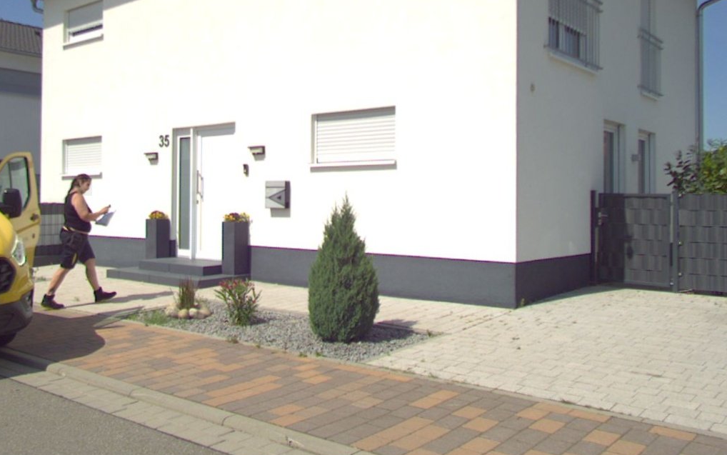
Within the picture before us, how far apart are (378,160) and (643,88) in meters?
5.39

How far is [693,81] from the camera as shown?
15262 mm

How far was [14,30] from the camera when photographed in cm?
2328

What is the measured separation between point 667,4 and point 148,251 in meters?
10.4

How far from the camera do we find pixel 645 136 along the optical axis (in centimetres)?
1289

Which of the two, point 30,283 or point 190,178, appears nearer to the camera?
point 30,283

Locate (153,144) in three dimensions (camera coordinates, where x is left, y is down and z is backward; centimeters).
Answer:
(376, -142, -1228)

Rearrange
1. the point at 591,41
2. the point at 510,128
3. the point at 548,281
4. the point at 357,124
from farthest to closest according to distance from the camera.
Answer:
1. the point at 591,41
2. the point at 357,124
3. the point at 548,281
4. the point at 510,128

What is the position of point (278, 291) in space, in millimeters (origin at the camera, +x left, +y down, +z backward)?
(1229, 876, -10127)

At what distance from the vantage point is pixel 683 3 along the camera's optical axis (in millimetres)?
14711

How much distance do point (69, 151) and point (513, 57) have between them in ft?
31.4

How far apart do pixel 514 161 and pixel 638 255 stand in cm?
279

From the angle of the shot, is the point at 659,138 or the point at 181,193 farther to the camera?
the point at 659,138

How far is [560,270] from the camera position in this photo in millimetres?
9457

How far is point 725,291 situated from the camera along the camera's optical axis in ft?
31.8

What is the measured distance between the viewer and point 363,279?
6832 mm

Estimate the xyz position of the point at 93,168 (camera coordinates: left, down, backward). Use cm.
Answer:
(534, -113, -1352)

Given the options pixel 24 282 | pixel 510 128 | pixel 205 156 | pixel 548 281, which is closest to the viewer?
pixel 24 282

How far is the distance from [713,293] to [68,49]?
1205 cm

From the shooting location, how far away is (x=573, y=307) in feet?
28.3

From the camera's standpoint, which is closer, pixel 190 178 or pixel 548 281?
pixel 548 281

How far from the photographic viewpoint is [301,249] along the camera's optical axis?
10.4 m

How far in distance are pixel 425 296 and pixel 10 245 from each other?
16.7 ft
